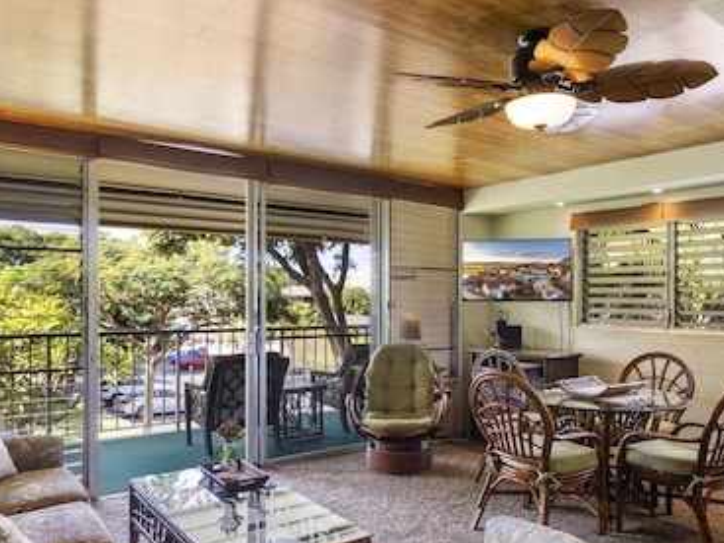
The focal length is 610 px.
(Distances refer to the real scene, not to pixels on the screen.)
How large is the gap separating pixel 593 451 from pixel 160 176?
3.99 m

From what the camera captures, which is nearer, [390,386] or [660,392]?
[660,392]

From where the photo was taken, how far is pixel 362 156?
4.80 m

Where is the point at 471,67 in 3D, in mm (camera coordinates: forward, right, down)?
(2904, 515, -959)

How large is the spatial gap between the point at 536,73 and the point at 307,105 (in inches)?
59.3

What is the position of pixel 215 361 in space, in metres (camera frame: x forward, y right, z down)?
(5.07, -1.24, 0.76)

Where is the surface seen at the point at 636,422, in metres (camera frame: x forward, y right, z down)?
(3.92, 1.78, 0.98)

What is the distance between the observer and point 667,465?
130 inches

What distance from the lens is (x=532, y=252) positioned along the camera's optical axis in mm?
5904

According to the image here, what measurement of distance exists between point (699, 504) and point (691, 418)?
1.81 meters

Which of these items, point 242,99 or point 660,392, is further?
point 660,392

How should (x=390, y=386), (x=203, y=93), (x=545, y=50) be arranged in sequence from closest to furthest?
(x=545, y=50), (x=203, y=93), (x=390, y=386)

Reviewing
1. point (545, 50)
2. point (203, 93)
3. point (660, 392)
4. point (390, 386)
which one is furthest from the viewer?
point (390, 386)

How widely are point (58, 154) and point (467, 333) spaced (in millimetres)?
4076

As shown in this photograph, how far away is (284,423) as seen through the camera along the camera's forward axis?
549cm

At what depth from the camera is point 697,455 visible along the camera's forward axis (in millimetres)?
3296

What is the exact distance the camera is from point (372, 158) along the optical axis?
488 cm

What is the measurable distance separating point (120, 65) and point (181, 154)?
1.47 m

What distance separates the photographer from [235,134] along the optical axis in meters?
4.17

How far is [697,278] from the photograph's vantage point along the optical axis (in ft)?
16.0

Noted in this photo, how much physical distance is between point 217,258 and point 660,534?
6029 mm

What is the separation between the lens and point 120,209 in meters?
5.12

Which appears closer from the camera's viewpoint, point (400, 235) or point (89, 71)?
point (89, 71)
